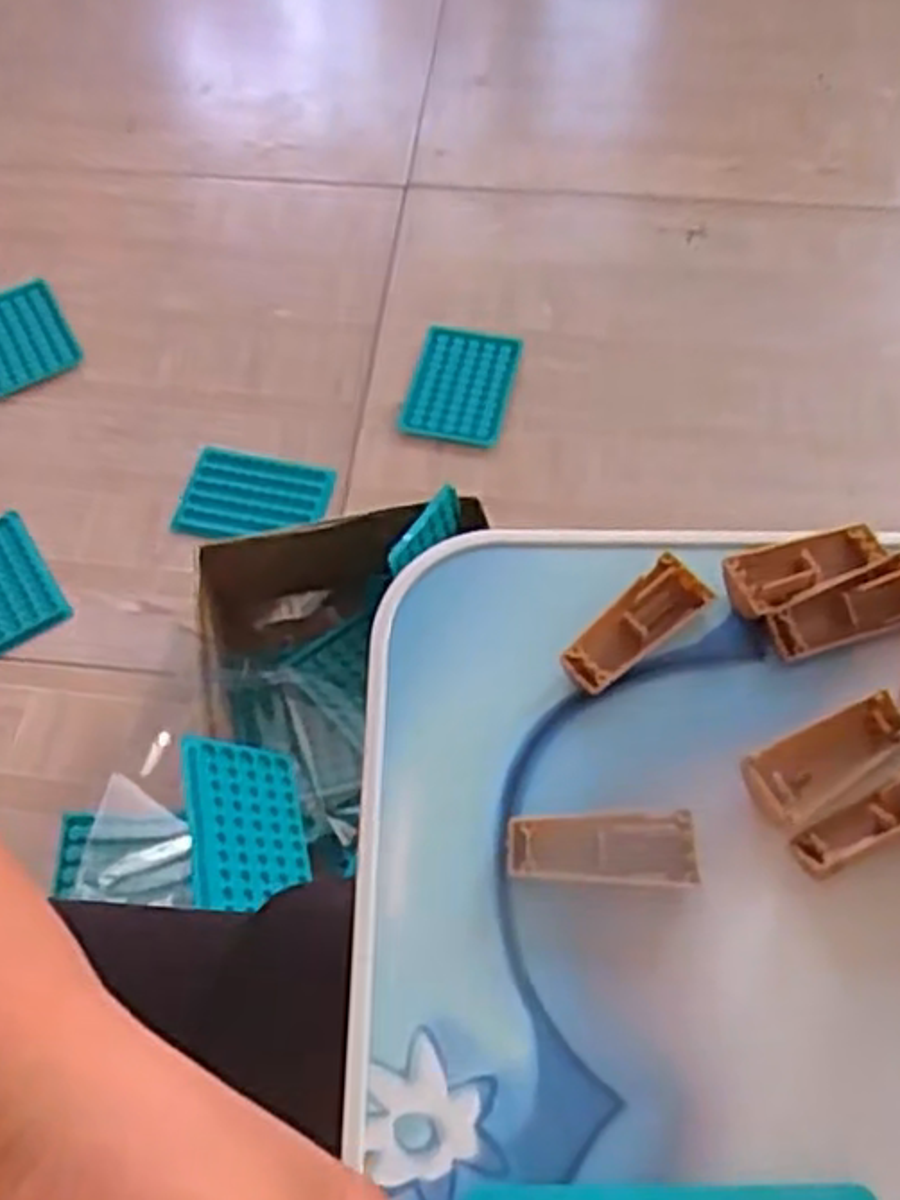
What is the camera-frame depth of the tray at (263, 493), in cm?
103.0
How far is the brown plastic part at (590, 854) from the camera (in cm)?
30.0
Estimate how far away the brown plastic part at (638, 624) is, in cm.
33.4
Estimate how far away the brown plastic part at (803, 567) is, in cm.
34.2
